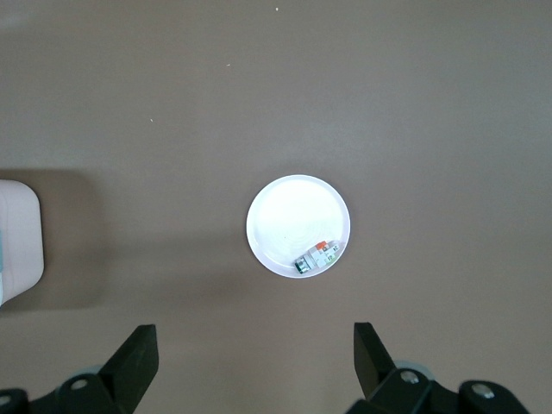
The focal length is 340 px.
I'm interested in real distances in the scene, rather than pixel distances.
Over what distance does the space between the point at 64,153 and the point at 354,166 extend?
52.3cm

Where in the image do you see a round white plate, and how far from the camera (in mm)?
[284,215], 608 mm

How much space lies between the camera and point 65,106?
59.0 centimetres

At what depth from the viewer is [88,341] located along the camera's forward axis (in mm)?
621

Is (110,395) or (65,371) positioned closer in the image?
(110,395)

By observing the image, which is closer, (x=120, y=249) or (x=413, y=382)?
(x=413, y=382)

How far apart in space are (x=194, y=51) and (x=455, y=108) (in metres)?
0.48

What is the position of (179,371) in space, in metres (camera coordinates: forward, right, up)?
(0.628, -0.186, -0.309)

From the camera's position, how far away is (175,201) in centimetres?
60.5

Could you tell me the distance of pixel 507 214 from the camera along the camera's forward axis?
0.62 m

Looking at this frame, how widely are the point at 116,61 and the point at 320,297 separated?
0.56m

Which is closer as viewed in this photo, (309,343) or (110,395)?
(110,395)

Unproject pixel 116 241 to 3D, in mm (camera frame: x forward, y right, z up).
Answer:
(609, -295, -60)

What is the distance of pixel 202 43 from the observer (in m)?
0.59

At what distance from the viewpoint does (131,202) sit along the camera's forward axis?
60.4 centimetres

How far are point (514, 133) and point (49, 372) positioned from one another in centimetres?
97.4

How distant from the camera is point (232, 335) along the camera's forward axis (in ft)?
2.05

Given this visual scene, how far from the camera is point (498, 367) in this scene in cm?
63.8
